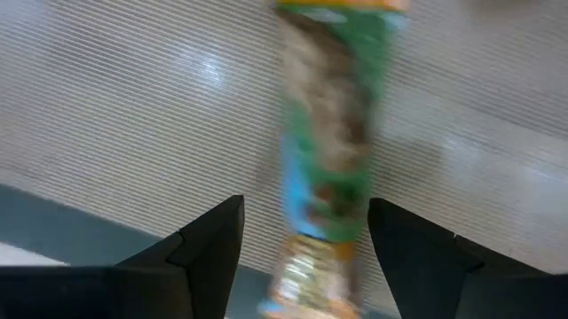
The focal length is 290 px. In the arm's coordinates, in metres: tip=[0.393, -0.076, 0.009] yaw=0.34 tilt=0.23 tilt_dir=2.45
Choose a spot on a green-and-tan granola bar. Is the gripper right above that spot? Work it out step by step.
Green-and-tan granola bar: at (330, 151)
Spot straight below the gripper: (312, 212)
Error right in the picture ≈ 0.006 m
Error up in the picture ≈ 0.023 m
Picture right, in the arm's axes = (cos(yaw), sin(yaw)) = (cos(0.34), sin(0.34)) = (0.943, 0.333)
Picture up, in the arm's axes = (-sin(yaw), cos(yaw)) = (-0.333, 0.943)
Move = error right × picture right + error up × picture up = 0.006 × (0.943, 0.333) + 0.023 × (-0.333, 0.943) = (-0.002, 0.024) m
New position = tip + move = (0.393, -0.076) + (-0.002, 0.024) = (0.391, -0.052) m
Length of the move = √((-0.002)² + 0.024²) = 0.024 m
Lined up (within 0.02 m)? 0.024 ≥ 0.02, so no
